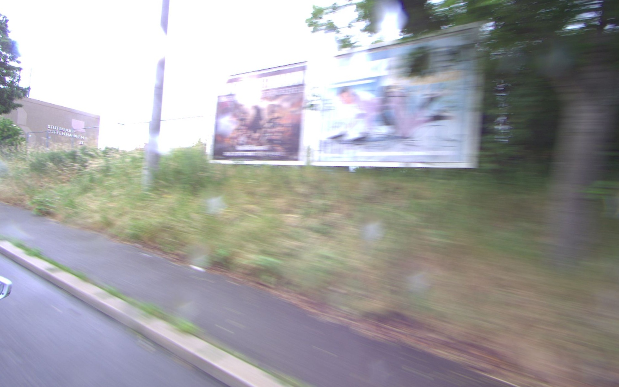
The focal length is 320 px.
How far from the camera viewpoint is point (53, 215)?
28.1ft

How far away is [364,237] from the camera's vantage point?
5165 mm

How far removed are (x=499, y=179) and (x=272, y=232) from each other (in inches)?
184

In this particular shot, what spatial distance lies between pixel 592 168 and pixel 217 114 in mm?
9504

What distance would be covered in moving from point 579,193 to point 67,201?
11.2m

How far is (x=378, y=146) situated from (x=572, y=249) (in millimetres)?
4250

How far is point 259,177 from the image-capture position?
847 centimetres

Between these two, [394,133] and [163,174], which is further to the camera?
[163,174]

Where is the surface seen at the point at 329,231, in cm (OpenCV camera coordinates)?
(35, 51, 587)

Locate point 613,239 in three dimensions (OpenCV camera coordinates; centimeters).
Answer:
(414, 49, 435)

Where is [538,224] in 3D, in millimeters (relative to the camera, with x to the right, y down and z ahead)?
(3667, 353, 5132)

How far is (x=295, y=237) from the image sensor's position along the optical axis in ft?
19.2

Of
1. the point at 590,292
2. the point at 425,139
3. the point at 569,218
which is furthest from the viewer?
the point at 425,139

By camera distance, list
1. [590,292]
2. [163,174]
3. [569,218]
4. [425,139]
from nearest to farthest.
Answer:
[590,292]
[569,218]
[425,139]
[163,174]

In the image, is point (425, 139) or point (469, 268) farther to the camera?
point (425, 139)

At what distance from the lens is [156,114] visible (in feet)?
27.8

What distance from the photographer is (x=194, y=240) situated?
600 centimetres

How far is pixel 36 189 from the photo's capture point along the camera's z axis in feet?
33.4

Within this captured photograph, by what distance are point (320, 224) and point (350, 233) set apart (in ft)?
3.55

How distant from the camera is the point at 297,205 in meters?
6.89

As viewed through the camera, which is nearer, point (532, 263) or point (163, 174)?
point (532, 263)

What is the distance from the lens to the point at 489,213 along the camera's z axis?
537 centimetres

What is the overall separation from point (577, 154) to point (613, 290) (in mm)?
1601
